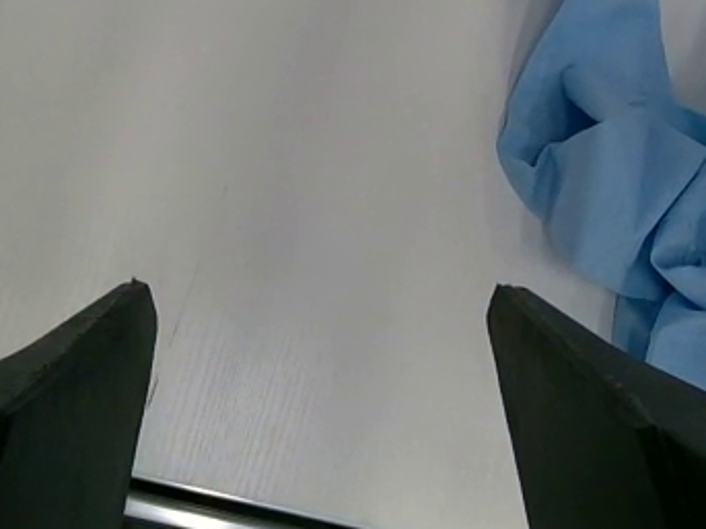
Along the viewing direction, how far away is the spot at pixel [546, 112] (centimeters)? 52.3 centimeters.
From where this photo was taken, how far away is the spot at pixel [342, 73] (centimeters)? 48.9 centimeters.
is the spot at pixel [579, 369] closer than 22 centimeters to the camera Yes.
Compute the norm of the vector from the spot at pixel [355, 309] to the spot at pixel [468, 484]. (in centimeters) 12.5 centimeters.
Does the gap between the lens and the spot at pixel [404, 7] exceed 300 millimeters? Yes.
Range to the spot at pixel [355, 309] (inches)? 18.8 inches.
